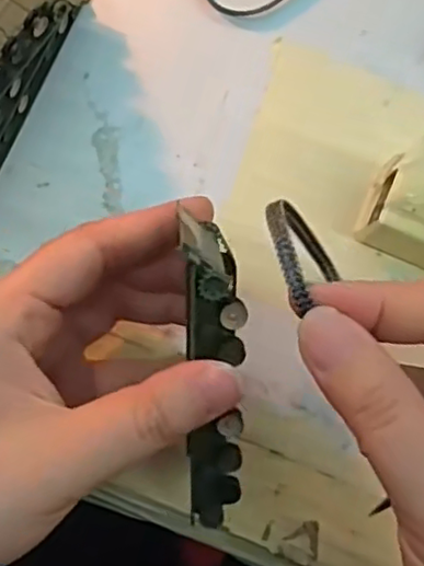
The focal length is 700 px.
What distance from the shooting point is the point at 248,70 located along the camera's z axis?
29.5 centimetres

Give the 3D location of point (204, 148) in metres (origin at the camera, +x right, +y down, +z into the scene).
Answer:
(-0.003, -0.056, 0.289)

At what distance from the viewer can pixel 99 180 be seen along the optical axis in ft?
0.933

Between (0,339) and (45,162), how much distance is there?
0.351ft

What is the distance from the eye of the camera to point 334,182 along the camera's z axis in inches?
11.50

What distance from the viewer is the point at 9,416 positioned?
0.639ft

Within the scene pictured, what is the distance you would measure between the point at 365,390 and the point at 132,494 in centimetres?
13.1

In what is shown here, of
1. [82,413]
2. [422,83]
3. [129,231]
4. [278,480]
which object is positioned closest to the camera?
[82,413]

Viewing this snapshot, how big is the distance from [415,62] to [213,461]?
18.9cm

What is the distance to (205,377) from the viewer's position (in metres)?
0.199

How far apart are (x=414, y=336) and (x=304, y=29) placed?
166mm

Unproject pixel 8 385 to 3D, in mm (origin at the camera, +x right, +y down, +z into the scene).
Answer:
(-59, 29, 199)

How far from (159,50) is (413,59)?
0.109m

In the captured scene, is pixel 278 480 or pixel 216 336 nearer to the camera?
pixel 216 336

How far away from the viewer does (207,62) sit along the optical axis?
294 mm

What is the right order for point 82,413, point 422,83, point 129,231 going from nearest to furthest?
point 82,413 → point 129,231 → point 422,83

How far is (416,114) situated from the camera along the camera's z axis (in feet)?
0.968

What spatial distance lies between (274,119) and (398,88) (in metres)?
0.055

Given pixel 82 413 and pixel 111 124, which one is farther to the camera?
pixel 111 124

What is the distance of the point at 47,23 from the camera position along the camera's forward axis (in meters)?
0.247

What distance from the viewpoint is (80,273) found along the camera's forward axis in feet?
0.710

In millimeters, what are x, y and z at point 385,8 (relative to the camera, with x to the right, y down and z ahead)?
(75, -120, 302)

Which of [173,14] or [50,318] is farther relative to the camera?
[173,14]
